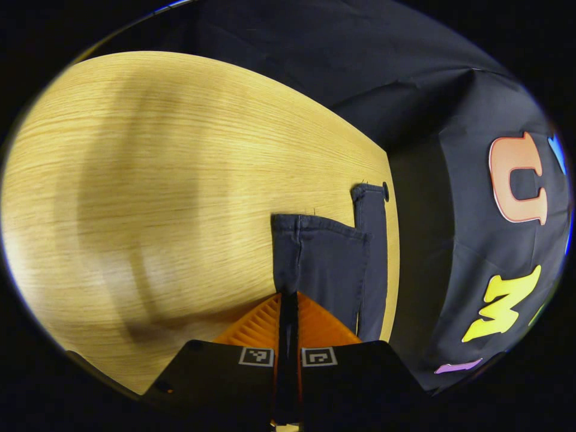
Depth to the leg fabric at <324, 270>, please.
Looks like 18.8 centimetres.

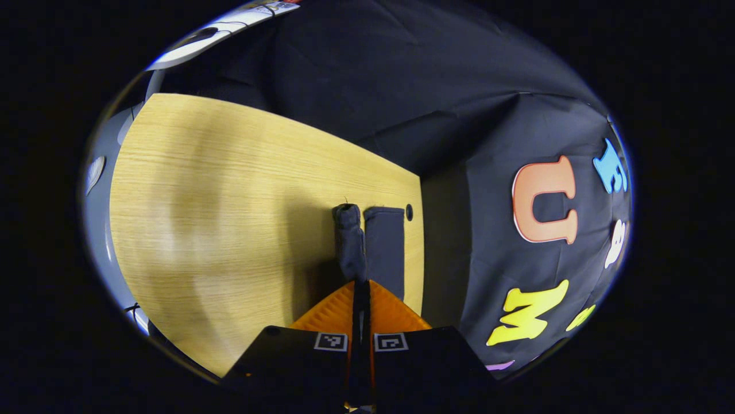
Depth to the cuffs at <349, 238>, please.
Looks like 15.7 centimetres.

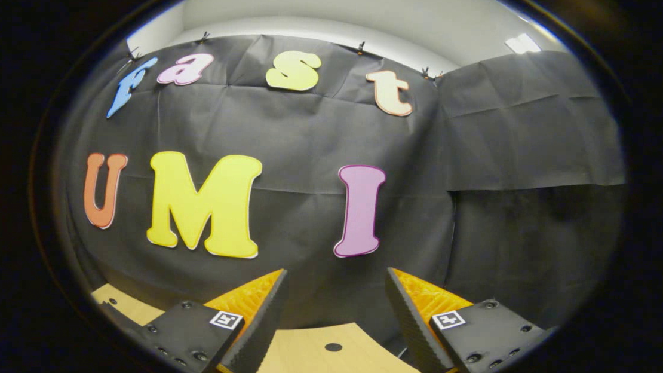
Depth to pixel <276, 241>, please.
Looks like 59.6 centimetres.

